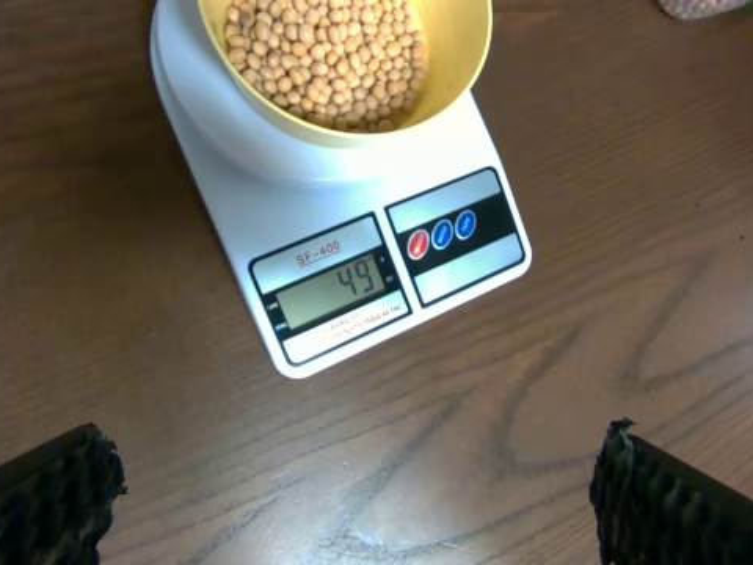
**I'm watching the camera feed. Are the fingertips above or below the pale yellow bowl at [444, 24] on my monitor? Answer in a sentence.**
In the picture, the fingertips are below the pale yellow bowl at [444, 24].

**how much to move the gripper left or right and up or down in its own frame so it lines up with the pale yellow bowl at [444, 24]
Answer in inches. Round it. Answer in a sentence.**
Move 2 inches right and 3 inches up.

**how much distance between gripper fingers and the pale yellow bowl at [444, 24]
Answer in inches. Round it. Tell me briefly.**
Looks like 8 inches.

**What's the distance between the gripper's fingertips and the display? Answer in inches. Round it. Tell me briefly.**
6 inches.

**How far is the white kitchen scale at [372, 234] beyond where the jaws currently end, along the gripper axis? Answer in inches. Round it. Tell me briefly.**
7 inches in the pointing direction.

